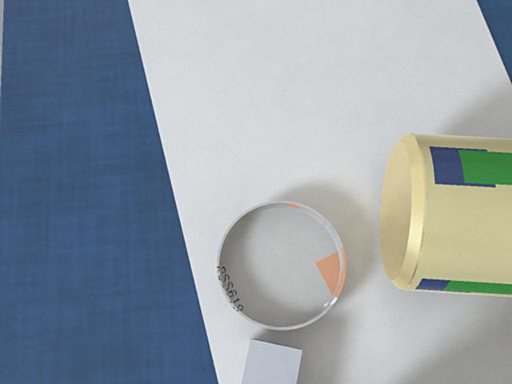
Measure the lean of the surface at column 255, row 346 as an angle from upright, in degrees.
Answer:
90 degrees
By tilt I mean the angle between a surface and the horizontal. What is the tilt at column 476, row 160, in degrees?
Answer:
26 degrees
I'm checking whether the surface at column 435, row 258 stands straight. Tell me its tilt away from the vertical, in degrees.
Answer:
45 degrees
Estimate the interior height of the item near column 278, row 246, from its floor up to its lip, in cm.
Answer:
1.0 cm
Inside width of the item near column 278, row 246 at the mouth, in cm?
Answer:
6.4 cm
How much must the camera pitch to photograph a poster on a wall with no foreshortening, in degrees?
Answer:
76 degrees
